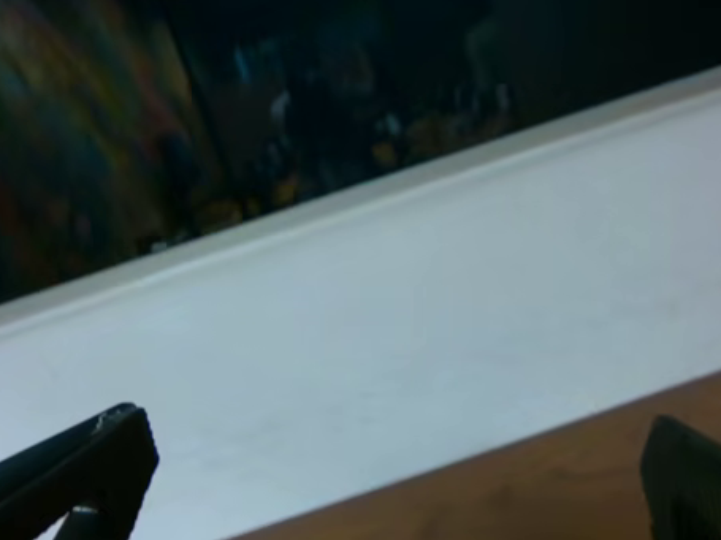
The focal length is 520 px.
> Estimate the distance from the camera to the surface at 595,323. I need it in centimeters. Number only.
62.8
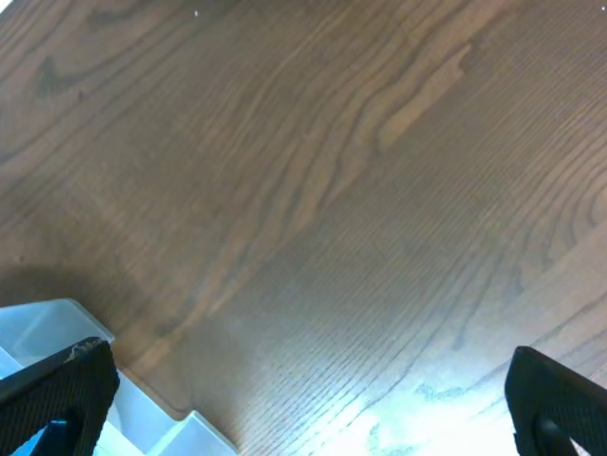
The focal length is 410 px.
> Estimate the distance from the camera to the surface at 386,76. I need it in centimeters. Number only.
37.0
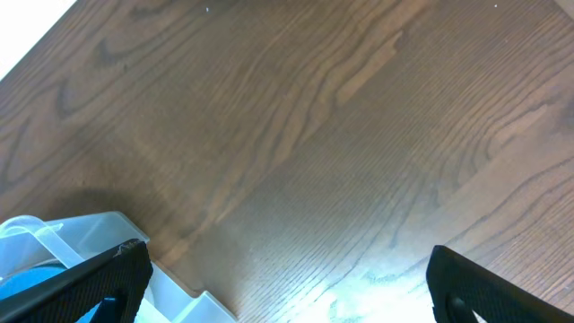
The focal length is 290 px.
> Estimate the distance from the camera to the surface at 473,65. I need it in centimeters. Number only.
36.0
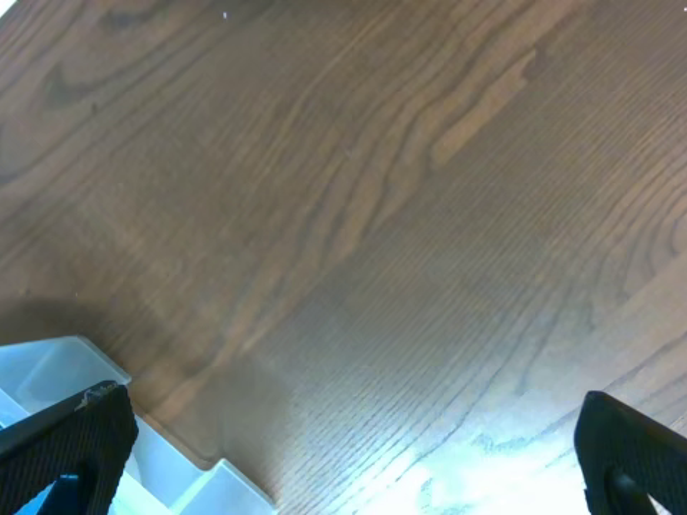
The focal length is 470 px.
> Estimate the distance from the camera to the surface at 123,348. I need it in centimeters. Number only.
40.1
